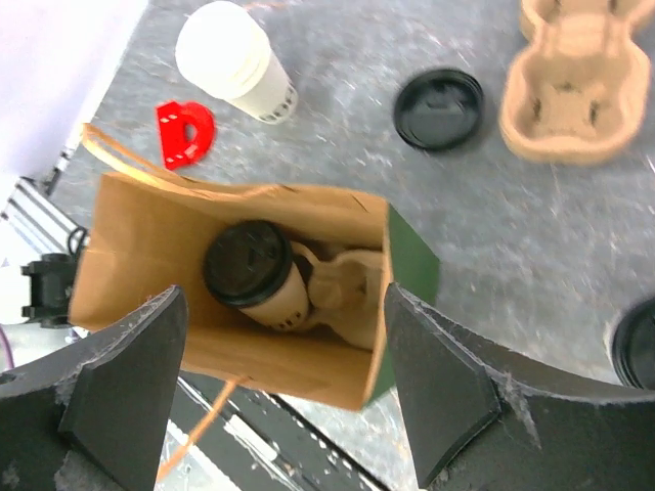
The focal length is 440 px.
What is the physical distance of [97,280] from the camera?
30.7 centimetres

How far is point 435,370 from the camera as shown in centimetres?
10.0

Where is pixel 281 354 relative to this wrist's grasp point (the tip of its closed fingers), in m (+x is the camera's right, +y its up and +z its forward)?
(-0.022, -0.070, 0.203)

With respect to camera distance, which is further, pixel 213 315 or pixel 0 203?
pixel 0 203

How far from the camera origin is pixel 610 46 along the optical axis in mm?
395

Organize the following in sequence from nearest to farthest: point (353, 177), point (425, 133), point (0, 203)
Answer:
point (425, 133) → point (353, 177) → point (0, 203)

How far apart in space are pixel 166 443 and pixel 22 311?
0.812ft

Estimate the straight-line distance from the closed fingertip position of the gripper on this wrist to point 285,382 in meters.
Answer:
0.127

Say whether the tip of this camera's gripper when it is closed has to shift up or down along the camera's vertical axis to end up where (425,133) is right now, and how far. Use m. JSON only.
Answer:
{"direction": "up", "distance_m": 0.139}

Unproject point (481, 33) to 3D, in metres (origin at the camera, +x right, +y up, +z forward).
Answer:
(0.169, 0.235, 0.504)

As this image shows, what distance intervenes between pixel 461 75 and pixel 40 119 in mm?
668

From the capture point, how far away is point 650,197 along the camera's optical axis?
0.432m

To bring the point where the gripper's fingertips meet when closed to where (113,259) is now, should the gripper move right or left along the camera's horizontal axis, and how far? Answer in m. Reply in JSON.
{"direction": "left", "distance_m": 0.145}

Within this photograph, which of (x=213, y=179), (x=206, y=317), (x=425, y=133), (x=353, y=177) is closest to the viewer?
(x=206, y=317)

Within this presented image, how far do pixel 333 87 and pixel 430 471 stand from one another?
516 millimetres

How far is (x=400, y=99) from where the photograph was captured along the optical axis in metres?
0.496

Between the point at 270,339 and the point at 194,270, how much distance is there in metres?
0.099

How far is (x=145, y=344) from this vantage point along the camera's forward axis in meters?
0.104

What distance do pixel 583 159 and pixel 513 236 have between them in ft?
0.320

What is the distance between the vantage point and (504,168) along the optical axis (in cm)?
47.7

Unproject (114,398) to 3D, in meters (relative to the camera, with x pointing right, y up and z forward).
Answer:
(-0.043, -0.031, 0.085)

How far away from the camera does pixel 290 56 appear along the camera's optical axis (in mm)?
582

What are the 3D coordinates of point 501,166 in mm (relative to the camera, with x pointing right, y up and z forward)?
(181, 83, 477)

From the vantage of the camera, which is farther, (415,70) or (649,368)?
(415,70)

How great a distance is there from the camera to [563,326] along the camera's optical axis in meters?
0.439

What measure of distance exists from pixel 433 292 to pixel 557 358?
128mm

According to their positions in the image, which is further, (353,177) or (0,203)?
(0,203)
